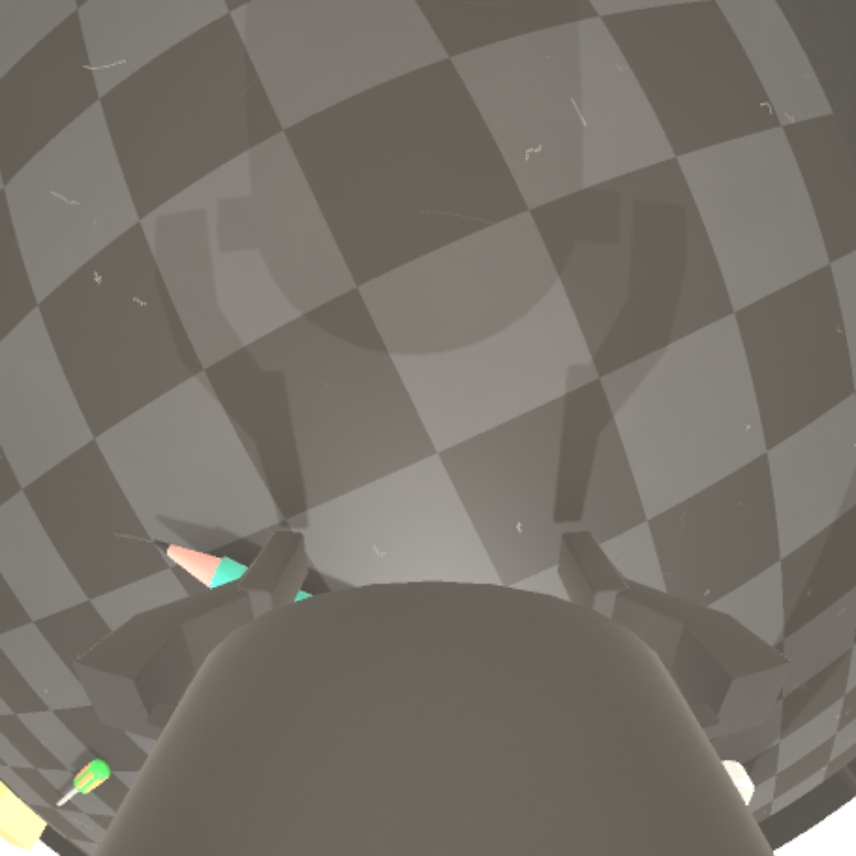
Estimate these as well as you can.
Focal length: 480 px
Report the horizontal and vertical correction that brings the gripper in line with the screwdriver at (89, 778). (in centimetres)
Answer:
Left: 21.1 centimeters / down: 18.2 centimeters
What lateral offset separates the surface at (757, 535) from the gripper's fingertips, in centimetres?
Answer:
Right: 13.1 centimeters
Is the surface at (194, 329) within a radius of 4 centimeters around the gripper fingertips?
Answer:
No
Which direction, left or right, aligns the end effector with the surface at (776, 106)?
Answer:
Right
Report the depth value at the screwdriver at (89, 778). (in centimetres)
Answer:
About 17.4 centimeters
